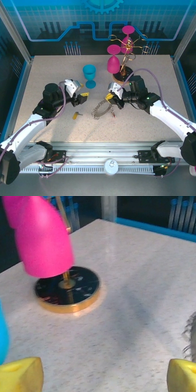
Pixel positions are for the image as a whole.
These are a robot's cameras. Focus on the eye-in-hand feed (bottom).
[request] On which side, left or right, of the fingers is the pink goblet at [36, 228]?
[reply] Left, as far as I can tell.
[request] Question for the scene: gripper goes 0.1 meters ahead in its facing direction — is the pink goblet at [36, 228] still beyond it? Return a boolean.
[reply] true
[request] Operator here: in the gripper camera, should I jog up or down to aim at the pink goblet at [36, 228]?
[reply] Move the hand up.
